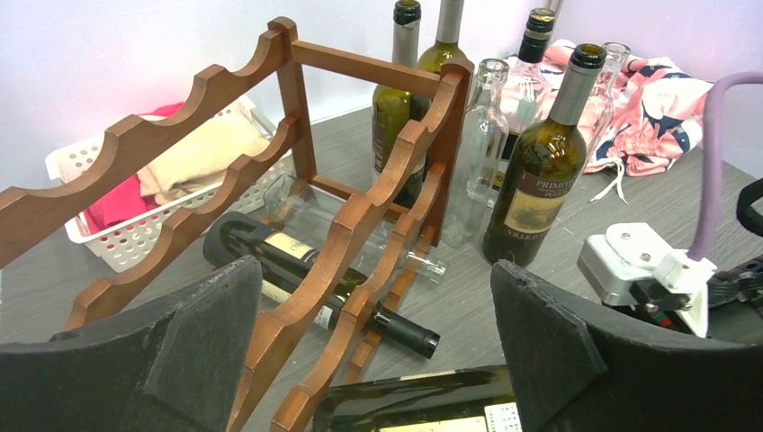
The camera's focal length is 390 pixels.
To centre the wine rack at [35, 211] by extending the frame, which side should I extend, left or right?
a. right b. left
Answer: b
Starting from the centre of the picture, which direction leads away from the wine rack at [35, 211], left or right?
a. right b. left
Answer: a
